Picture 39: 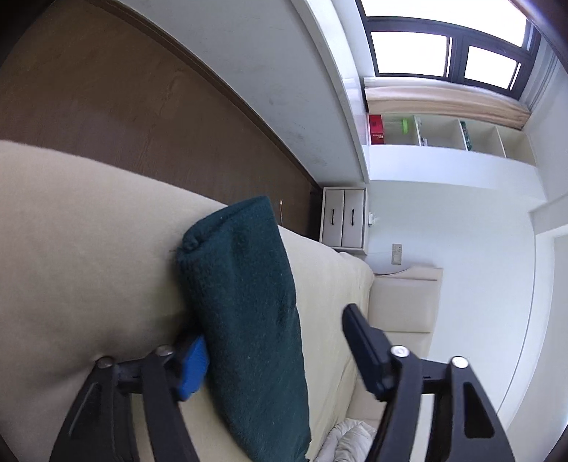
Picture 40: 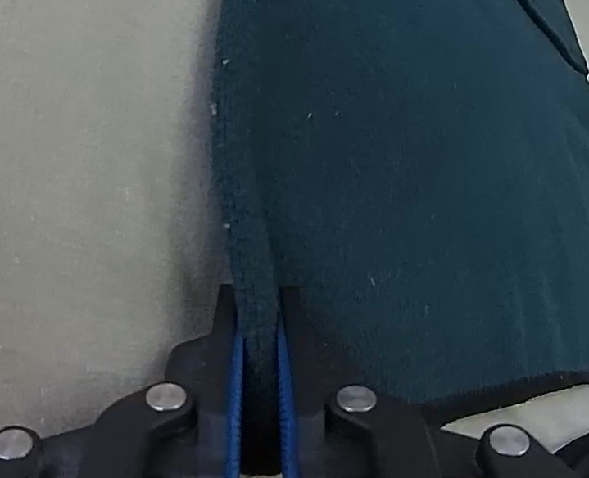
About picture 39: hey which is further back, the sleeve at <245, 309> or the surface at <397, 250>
The surface at <397, 250>

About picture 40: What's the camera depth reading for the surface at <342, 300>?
About 0.14 meters

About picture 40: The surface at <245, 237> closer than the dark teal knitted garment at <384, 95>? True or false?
True

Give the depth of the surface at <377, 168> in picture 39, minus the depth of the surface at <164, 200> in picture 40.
1.48 meters

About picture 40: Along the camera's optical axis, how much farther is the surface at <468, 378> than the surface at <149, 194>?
About 0.08 meters

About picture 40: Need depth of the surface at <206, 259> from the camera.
About 0.11 meters

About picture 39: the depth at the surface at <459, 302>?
About 1.39 meters

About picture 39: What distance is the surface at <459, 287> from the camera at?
About 1.41 meters

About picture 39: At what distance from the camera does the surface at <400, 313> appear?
About 1.46 meters

